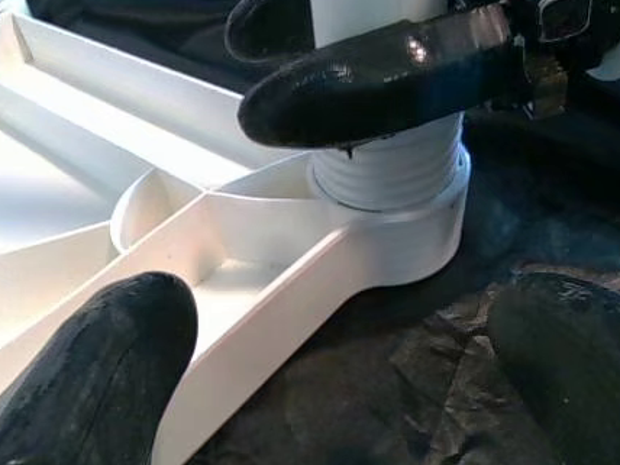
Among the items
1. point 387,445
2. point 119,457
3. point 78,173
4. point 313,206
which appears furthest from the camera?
point 78,173

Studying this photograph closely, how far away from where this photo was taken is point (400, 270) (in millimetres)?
212

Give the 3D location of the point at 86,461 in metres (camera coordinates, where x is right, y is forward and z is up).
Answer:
(-0.023, 0.060, -0.024)

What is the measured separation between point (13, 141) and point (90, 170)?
6.7cm

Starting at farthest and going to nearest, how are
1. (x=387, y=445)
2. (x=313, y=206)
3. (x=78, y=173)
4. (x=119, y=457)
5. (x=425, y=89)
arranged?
(x=78, y=173)
(x=313, y=206)
(x=387, y=445)
(x=425, y=89)
(x=119, y=457)

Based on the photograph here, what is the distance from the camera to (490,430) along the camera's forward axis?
0.560 feet

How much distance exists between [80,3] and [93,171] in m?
0.22

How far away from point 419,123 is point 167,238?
96 millimetres

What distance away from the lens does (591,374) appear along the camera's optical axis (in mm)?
73

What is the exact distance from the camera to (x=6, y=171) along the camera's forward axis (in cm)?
28.4

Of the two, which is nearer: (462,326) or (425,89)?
(425,89)

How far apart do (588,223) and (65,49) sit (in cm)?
29.6

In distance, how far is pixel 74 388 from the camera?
0.06 metres

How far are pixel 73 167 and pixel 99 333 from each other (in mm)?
227

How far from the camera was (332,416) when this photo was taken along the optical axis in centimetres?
18.2

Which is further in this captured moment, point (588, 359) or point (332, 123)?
point (332, 123)

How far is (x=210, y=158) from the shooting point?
27.9cm

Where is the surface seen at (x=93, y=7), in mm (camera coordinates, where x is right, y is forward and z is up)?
(-156, 422, 161)

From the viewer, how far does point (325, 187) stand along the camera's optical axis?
0.20 metres

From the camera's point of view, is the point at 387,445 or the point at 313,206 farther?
the point at 313,206

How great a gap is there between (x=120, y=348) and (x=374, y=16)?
0.375ft

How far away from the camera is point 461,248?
22.3 centimetres

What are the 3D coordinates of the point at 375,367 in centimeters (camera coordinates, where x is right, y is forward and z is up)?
(2.1, 19.3, -4.4)
